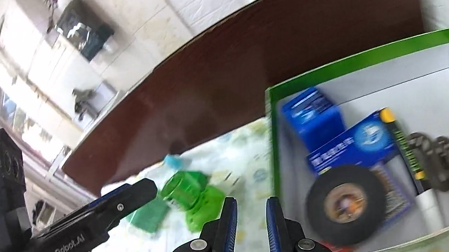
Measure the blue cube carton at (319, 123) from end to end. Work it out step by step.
Real span ≈ 6.4 cm
Edges: (299, 94), (331, 140)
Span in pixels = √((331 - 299)² + (140 - 94)²) = 56 px
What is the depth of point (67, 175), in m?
0.455
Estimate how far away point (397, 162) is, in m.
0.191
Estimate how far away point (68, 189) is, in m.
1.638
